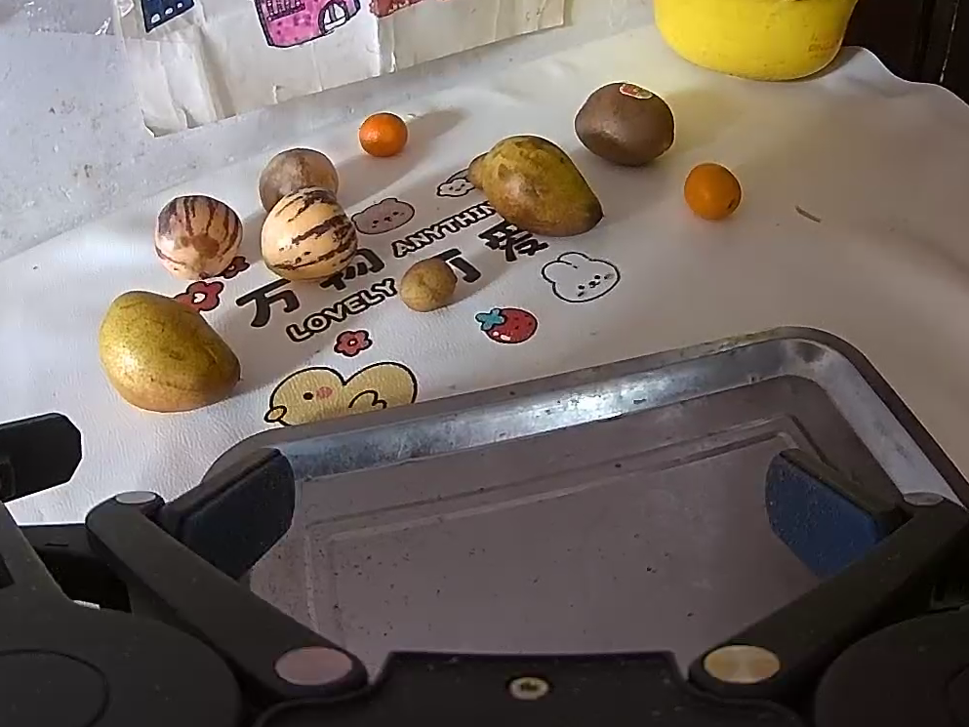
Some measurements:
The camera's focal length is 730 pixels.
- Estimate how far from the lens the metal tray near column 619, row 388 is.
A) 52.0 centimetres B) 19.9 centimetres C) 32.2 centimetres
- C) 32.2 centimetres
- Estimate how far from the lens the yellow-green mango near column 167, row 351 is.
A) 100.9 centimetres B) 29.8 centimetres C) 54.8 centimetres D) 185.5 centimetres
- B) 29.8 centimetres
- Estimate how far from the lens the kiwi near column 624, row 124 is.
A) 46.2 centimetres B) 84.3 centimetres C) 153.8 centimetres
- A) 46.2 centimetres
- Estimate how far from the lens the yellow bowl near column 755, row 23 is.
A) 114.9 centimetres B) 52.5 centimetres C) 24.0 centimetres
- B) 52.5 centimetres
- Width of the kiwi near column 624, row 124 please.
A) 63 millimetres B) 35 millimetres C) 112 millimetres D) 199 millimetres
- A) 63 millimetres
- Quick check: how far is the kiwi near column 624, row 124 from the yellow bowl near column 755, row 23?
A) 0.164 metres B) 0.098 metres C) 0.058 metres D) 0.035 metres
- A) 0.164 metres
